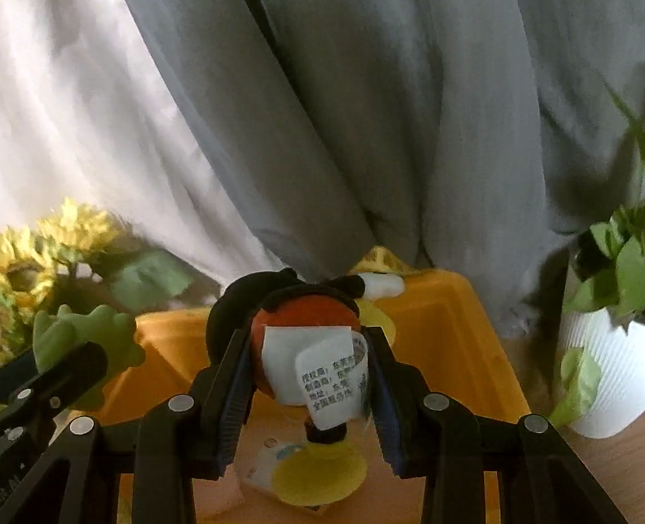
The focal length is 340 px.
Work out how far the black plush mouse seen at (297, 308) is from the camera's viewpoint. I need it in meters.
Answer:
Looks like 0.120 meters.
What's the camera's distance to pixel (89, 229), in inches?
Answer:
10.1 inches, roughly.
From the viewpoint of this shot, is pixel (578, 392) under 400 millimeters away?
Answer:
yes
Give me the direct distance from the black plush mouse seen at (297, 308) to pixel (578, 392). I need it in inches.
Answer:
Just about 7.3 inches.
